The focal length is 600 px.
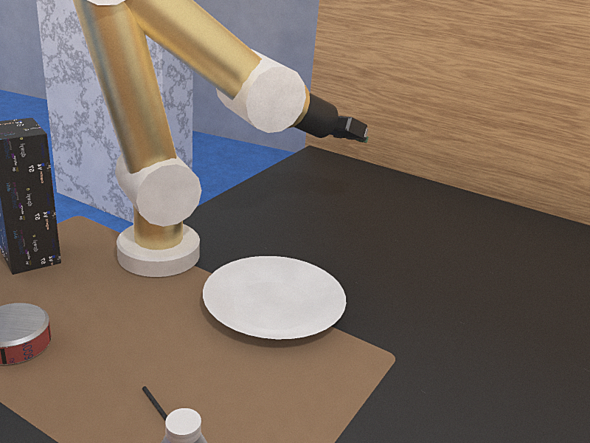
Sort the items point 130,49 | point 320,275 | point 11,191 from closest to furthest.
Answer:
point 130,49
point 11,191
point 320,275

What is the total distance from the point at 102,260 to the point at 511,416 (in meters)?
0.623

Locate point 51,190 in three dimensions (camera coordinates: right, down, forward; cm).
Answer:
(-34.8, -4.4, 86.1)

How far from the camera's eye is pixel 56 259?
911 mm

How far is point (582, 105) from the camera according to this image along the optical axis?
44.46 inches

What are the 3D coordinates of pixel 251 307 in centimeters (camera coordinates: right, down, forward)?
(-6.1, 12.2, 85.5)

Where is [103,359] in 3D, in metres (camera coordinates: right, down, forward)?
(-0.235, 0.170, 0.740)

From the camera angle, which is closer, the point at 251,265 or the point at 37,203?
the point at 37,203

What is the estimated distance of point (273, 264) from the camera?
0.936m

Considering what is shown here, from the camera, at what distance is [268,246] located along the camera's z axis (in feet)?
3.338

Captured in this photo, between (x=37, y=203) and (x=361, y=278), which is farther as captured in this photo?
(x=361, y=278)

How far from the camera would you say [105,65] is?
0.760 metres

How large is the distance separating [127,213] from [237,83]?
1806 millimetres

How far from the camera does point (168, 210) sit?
869mm

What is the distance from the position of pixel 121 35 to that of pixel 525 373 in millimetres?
671

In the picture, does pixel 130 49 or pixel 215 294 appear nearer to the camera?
pixel 130 49

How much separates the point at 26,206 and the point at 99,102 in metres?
1.627

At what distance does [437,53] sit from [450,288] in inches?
20.84

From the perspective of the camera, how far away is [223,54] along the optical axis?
2.645 ft

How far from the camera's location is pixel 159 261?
2.922 feet

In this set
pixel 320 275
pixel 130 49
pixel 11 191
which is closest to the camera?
pixel 130 49

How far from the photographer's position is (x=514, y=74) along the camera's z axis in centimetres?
117.0

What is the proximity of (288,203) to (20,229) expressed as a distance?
0.495 meters
